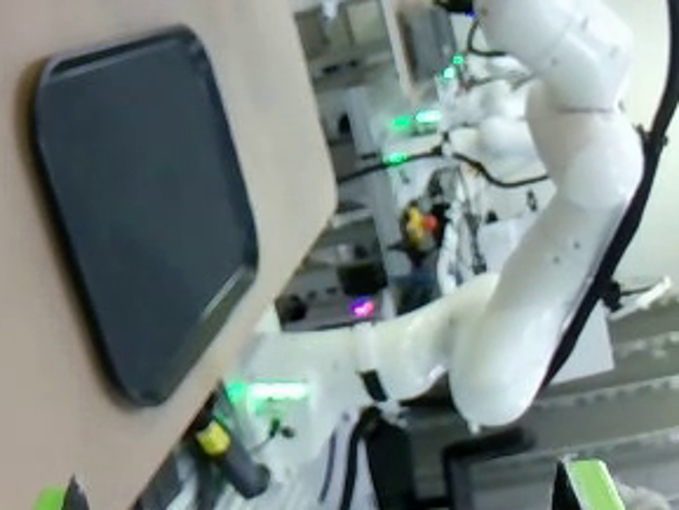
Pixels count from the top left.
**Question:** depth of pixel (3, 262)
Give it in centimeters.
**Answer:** 48.2 centimeters

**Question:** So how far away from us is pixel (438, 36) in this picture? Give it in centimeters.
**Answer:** 260.5 centimeters

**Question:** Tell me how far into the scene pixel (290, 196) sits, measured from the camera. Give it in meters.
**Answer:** 1.048 meters

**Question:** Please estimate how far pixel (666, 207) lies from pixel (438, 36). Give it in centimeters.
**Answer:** 310.7 centimeters

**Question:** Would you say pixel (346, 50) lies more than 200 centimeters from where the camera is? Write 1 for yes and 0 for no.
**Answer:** 1

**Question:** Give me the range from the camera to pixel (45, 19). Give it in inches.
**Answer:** 22.2 inches

